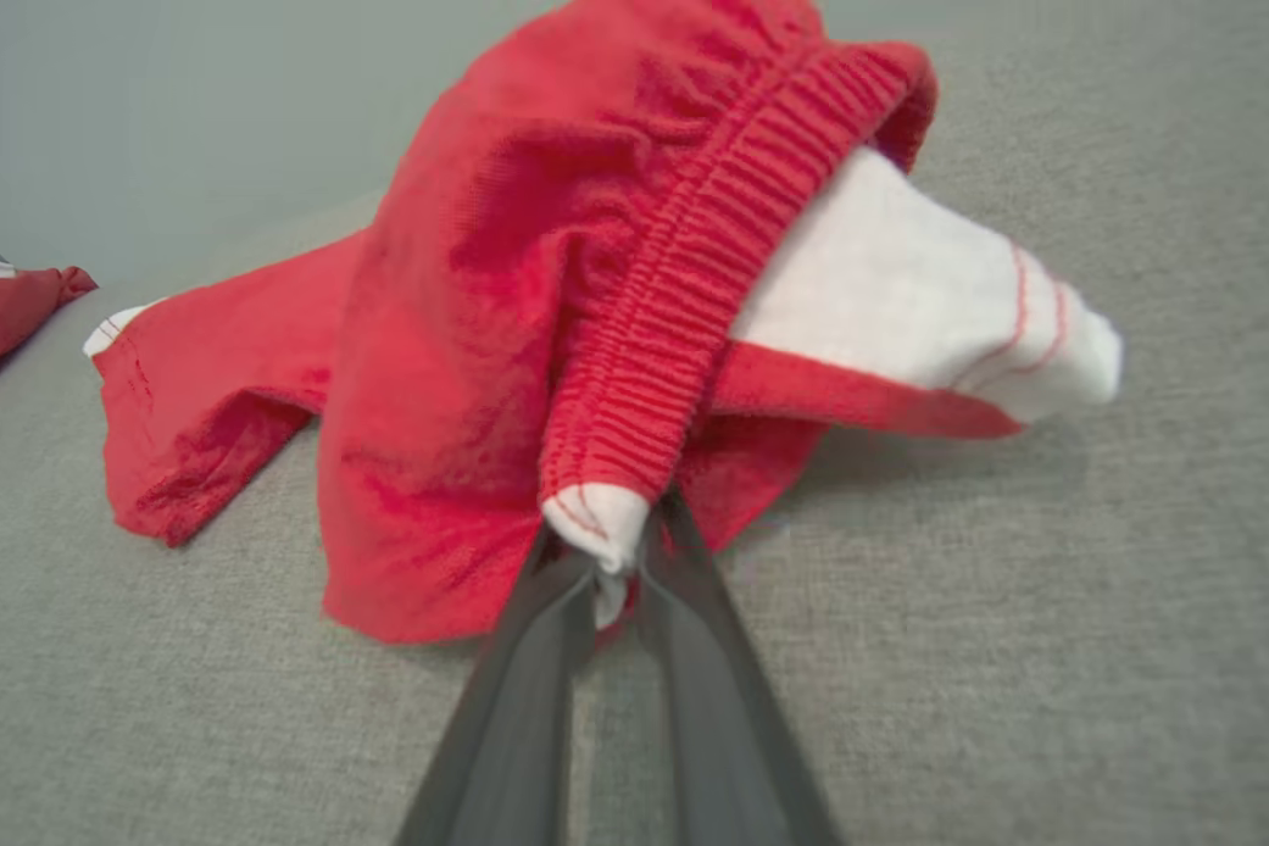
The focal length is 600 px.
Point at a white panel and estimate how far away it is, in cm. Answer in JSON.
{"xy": [912, 306], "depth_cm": 8.7}
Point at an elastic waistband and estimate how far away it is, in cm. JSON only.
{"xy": [656, 280], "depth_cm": 8.8}
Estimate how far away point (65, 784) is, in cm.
13.5
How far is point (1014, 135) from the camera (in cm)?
16.0
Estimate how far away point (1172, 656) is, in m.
0.08
